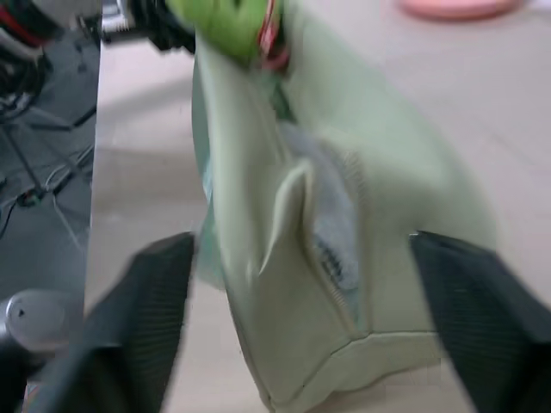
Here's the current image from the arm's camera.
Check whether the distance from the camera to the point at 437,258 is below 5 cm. No
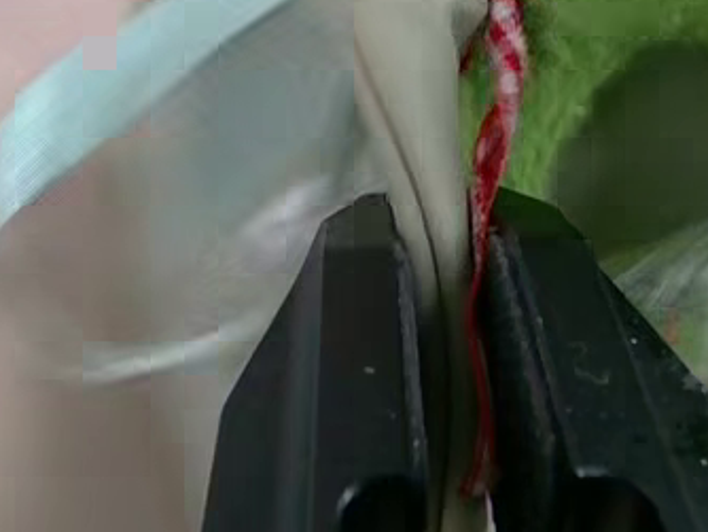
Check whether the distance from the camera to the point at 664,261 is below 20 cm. Yes
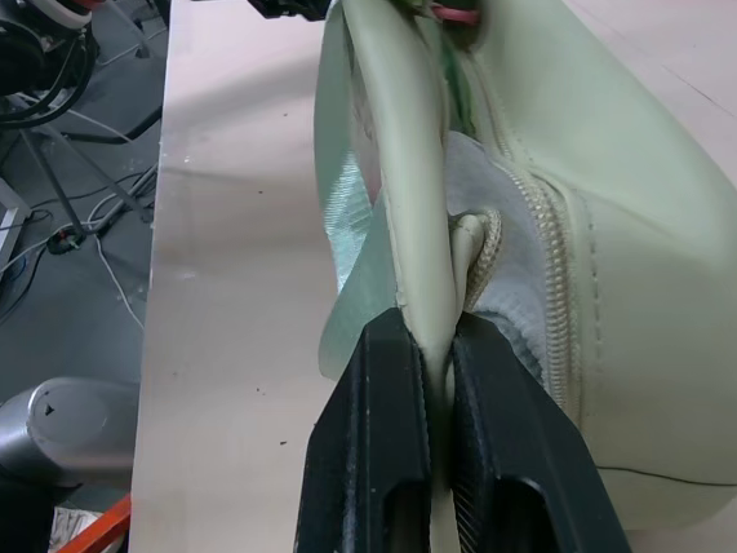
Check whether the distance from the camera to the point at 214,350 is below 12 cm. No
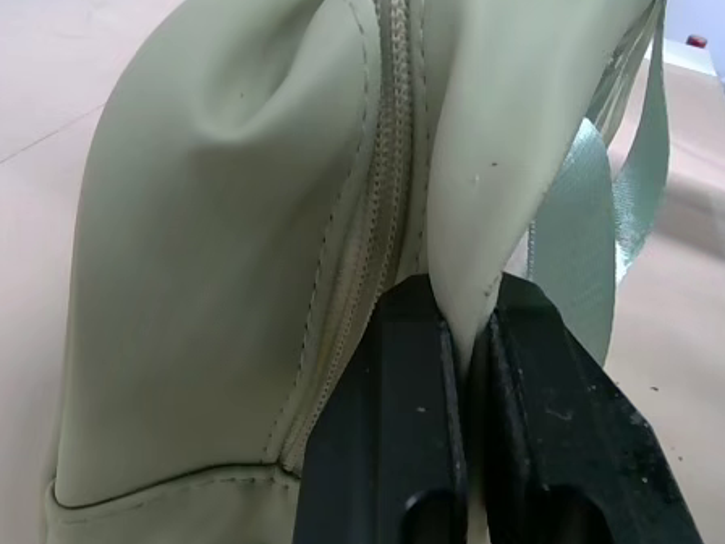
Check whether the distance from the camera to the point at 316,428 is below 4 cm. No
